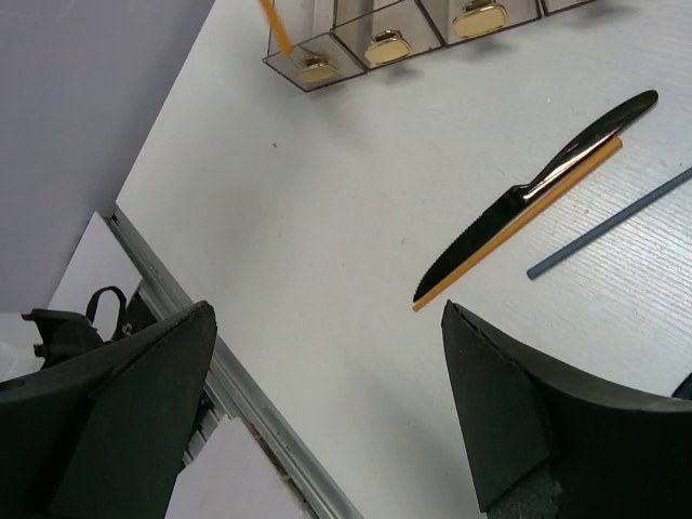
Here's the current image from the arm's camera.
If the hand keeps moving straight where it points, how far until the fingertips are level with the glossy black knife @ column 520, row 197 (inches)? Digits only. 6.1
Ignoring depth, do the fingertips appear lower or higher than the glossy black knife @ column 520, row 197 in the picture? lower
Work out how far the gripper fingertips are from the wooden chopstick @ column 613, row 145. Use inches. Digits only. 9.8
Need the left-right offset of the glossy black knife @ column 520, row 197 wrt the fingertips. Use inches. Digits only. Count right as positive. 5.3
